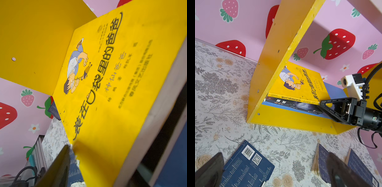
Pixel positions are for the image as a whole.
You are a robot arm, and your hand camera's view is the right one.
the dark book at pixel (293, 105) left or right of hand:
Right
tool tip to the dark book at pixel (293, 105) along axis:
211mm
